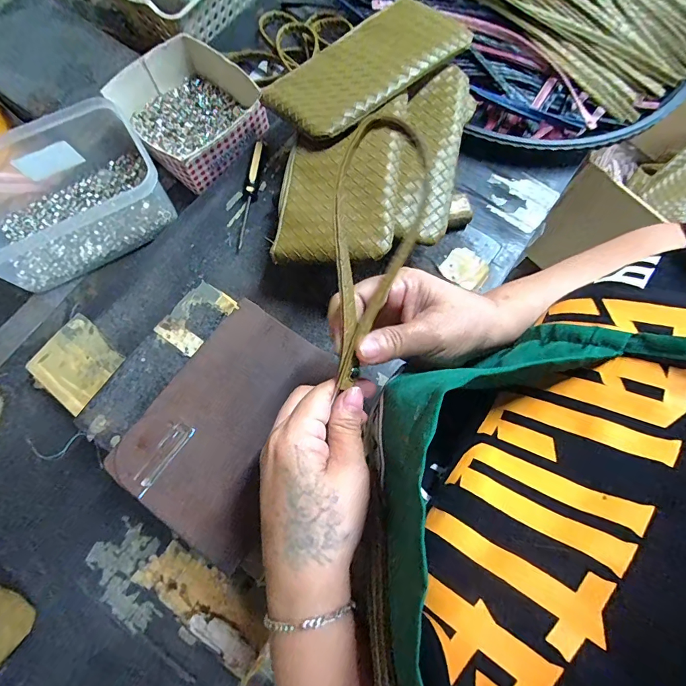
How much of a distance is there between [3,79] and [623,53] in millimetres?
756

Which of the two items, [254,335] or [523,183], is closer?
[254,335]

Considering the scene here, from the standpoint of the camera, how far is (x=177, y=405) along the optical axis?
32.2 cm

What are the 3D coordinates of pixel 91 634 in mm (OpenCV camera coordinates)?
(-220, 255, 344)

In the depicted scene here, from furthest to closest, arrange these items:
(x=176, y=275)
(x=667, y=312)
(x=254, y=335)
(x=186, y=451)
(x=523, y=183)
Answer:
1. (x=523, y=183)
2. (x=176, y=275)
3. (x=254, y=335)
4. (x=186, y=451)
5. (x=667, y=312)

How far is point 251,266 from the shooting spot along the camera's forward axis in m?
0.419

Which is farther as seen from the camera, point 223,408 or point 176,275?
point 176,275

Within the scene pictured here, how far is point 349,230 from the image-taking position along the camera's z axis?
0.336 metres

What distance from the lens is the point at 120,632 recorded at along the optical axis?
0.344 meters

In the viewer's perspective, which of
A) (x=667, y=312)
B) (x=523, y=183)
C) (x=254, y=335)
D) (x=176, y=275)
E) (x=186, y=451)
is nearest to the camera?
(x=667, y=312)

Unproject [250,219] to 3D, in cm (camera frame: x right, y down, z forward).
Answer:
(-10.1, -13.5, 43.1)

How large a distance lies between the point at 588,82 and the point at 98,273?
61.0cm

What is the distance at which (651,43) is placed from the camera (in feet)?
1.554

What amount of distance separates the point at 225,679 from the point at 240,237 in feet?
1.353

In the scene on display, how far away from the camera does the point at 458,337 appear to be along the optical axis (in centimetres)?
23.7

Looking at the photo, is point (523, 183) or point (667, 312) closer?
point (667, 312)

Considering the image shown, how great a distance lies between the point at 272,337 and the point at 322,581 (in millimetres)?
207

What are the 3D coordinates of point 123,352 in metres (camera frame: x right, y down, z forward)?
(-0.217, 0.009, 0.389)

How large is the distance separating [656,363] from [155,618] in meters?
0.421

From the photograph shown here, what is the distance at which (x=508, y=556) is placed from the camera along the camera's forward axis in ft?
0.521

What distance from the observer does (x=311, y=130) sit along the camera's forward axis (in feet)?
1.192

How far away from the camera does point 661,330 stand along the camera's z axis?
184 millimetres

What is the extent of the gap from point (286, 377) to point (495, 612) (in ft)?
0.742
